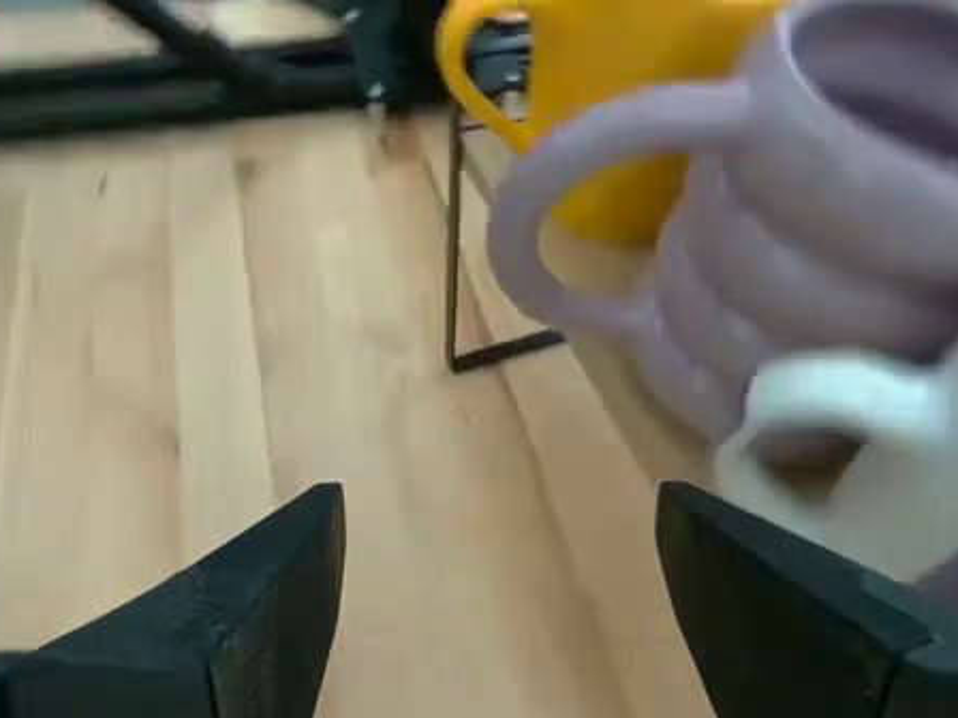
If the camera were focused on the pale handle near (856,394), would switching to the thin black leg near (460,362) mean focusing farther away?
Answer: yes
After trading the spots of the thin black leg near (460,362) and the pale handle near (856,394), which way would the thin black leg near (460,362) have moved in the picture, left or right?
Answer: right
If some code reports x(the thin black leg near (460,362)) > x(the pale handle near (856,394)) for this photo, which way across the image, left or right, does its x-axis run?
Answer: left
